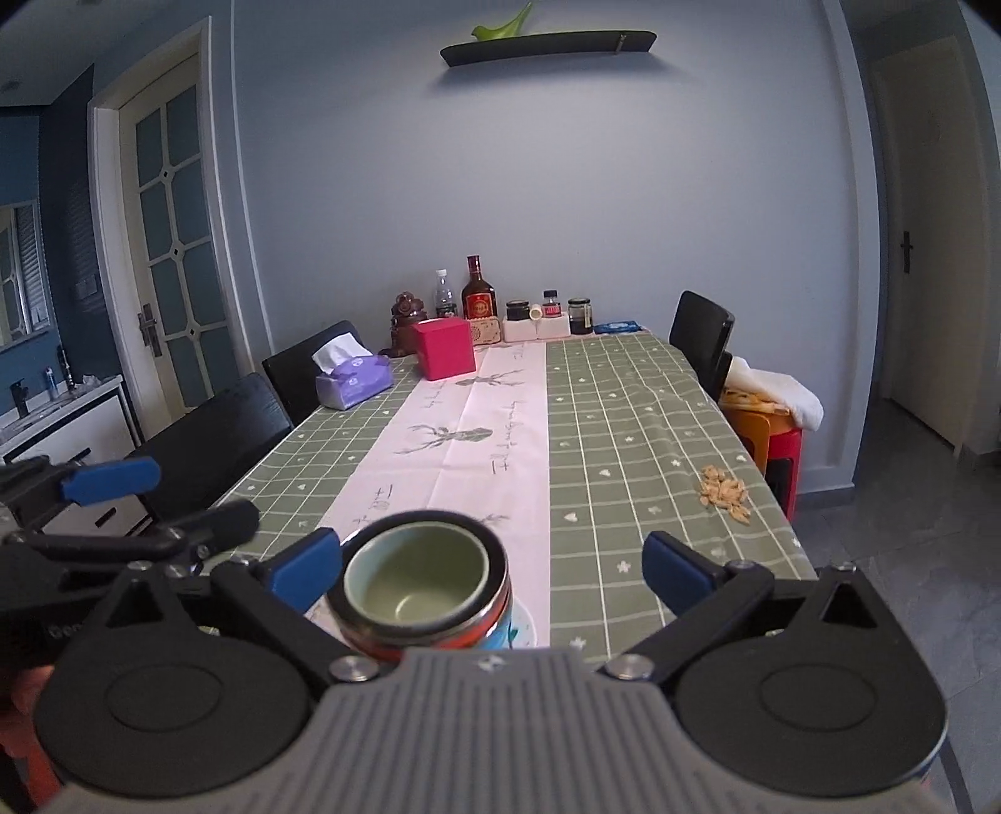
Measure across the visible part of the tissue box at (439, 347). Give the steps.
Actual size: about 13.0 cm
Endpoints: (417, 352), (472, 342)
Size in pixels = sqrt((472 - 417)^2 + (352 - 342)^2) = 56 px
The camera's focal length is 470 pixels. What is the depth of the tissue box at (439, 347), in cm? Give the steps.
Depth = focal length * actual size / size in pixels = 470 * 13.0 / 56 = 109.1 cm
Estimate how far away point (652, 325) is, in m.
1.354
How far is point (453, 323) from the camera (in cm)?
107.3
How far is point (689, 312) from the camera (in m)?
1.065
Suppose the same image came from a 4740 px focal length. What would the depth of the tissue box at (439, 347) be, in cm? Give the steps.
Depth = focal length * actual size / size in pixels = 4740 * 13.0 / 56 = 1100.4 cm
